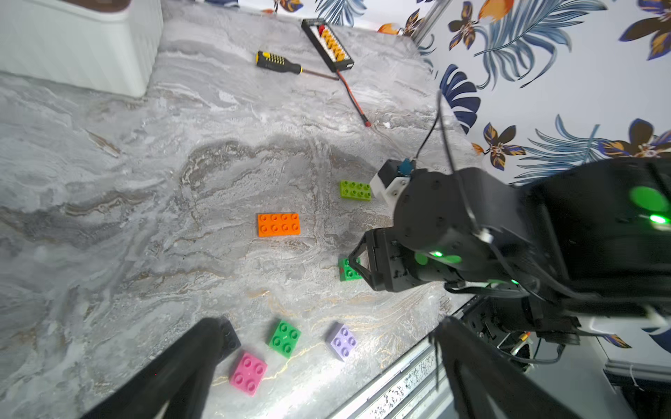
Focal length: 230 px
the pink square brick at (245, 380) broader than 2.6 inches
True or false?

false

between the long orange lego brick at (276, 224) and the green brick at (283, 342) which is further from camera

the long orange lego brick

